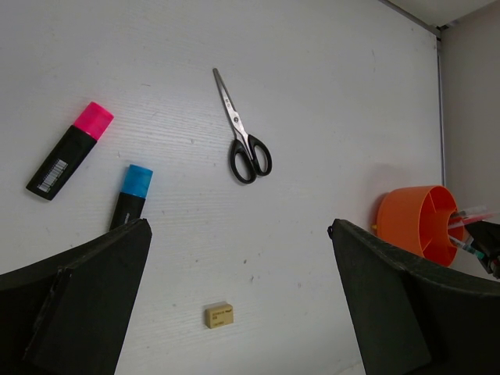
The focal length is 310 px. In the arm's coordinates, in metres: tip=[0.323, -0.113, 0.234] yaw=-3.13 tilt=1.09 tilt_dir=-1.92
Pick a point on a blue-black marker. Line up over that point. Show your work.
Blue-black marker: pixel (130, 202)
Where the gripper would land: (135, 222)
Error right in the picture: about -0.008 m
Error up in the picture: about 0.021 m
Picture right, in the arm's axes = (cos(yaw), sin(yaw)) = (cos(-3.13), sin(-3.13)) = (-1.000, -0.012)
Picture up, in the arm's axes = (-sin(yaw), cos(yaw)) = (0.012, -1.000)
Move = error right * picture right + error up * picture up = -0.008 * (-1.000, -0.012) + 0.021 * (0.012, -1.000) = (0.008, -0.021) m
Goal = tip + move = (0.323, -0.113) + (0.008, -0.021) = (0.331, -0.134) m
Distance to move = sqrt(0.008^2 + (-0.021)^2) = 0.022 m
Lined up to begin with (within 0.02 m)? 0.022 >= 0.02, so no
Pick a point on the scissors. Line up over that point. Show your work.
Scissors: pixel (245, 144)
Where the gripper would land: (135, 222)
Error right in the picture: about 0.139 m
Error up in the picture: about 0.103 m
Picture right, in the arm's axes = (cos(yaw), sin(yaw)) = (cos(-3.13), sin(-3.13)) = (-1.000, -0.012)
Picture up, in the arm's axes = (-sin(yaw), cos(yaw)) = (0.012, -1.000)
Move = error right * picture right + error up * picture up = 0.139 * (-1.000, -0.012) + 0.103 * (0.012, -1.000) = (-0.138, -0.105) m
Goal = tip + move = (0.323, -0.113) + (-0.138, -0.105) = (0.185, -0.218) m
Distance to move = sqrt((-0.138)^2 + (-0.105)^2) = 0.173 m
Lined up to begin with (within 0.02 m)? 0.173 >= 0.02, so no
